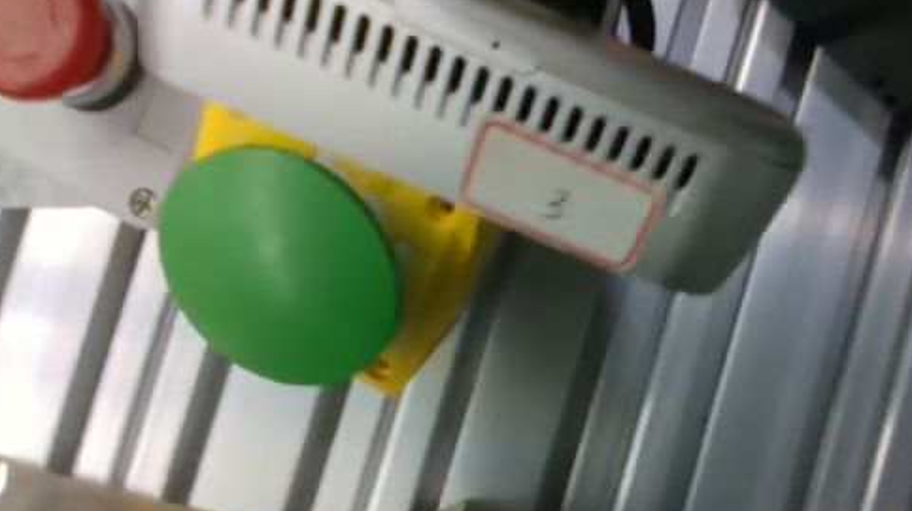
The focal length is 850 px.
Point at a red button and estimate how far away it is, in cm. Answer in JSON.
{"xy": [27, 34], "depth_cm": 18.7}
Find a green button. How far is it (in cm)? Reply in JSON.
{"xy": [274, 247], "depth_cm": 18.9}
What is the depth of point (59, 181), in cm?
22.1
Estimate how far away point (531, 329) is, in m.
0.290
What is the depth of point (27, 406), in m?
0.285
